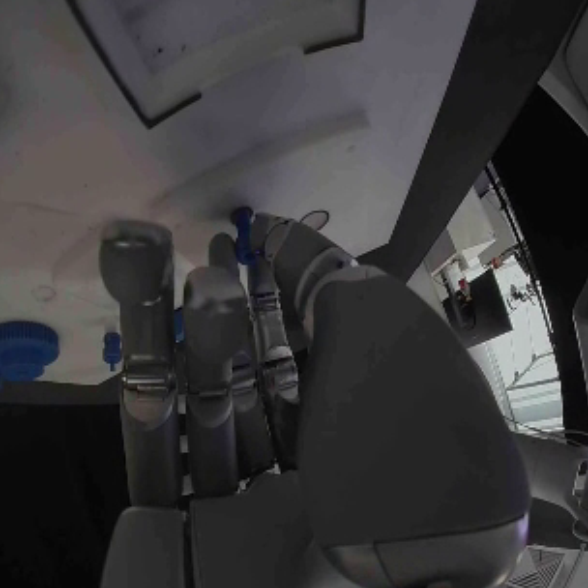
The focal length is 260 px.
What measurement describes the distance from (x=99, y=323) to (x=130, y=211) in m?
0.107

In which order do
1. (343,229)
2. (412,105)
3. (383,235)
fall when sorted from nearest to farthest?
(412,105) → (343,229) → (383,235)

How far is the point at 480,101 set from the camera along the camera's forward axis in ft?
0.405

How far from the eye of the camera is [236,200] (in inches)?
5.00

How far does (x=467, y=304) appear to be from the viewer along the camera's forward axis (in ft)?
4.793

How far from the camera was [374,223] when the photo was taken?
215 millimetres

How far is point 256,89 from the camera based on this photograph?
8.7 centimetres

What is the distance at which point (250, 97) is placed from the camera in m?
0.089

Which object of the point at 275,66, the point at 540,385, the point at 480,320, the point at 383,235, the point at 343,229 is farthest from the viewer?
the point at 540,385

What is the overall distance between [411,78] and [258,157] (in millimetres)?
78

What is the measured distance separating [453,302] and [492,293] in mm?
262

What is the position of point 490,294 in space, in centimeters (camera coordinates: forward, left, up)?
(132.7, -121.3, 1.2)

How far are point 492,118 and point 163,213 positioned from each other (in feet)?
0.722

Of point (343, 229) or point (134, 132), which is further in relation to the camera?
point (343, 229)

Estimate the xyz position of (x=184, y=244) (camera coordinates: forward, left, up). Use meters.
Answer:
(0.143, 0.063, 0.023)

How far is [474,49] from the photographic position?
0.294 feet

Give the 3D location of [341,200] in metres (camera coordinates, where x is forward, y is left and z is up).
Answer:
(0.163, -0.030, 0.049)

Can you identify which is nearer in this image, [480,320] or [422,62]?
[422,62]

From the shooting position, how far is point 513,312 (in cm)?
259.5

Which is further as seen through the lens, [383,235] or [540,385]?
[540,385]

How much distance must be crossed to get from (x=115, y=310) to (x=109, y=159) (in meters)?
0.111

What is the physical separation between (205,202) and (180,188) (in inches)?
0.55

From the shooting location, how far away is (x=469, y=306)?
145.5 cm
